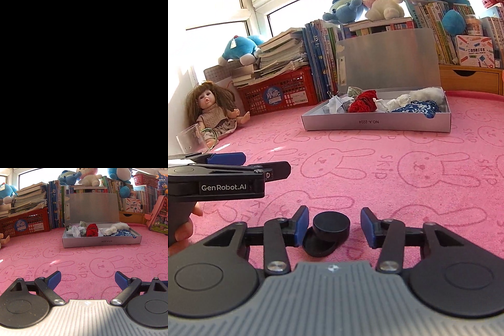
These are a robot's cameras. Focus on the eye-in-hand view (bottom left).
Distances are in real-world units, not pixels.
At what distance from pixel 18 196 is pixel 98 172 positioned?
0.541 meters

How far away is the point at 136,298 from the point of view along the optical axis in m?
0.057

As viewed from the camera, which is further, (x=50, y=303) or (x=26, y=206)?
(x=26, y=206)

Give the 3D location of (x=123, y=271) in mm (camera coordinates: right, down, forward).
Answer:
(93, 48, 216)

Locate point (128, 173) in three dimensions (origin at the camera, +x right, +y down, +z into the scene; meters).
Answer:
(0.311, -0.563, 0.484)

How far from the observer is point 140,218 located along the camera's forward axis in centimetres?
57.5

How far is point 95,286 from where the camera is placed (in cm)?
18.5

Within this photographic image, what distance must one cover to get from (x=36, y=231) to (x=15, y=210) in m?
0.195

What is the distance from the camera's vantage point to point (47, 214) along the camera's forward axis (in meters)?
0.508

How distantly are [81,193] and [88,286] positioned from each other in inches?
20.31

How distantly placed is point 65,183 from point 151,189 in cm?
63.6

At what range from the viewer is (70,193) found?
499mm

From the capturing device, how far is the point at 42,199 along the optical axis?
0.443 meters

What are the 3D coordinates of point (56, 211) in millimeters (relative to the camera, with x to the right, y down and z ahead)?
(-158, -233, 514)

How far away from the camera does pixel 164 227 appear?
451 millimetres

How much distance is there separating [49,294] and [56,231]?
483mm

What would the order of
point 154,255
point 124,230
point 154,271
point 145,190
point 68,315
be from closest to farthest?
point 68,315, point 154,271, point 154,255, point 124,230, point 145,190

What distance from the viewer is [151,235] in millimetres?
427

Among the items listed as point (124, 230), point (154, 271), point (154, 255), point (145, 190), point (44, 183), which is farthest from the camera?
point (145, 190)

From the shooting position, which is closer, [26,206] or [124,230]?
[124,230]

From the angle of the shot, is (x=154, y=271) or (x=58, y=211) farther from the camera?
(x=58, y=211)

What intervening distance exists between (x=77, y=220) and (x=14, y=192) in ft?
1.556

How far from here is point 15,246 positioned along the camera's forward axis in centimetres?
38.6
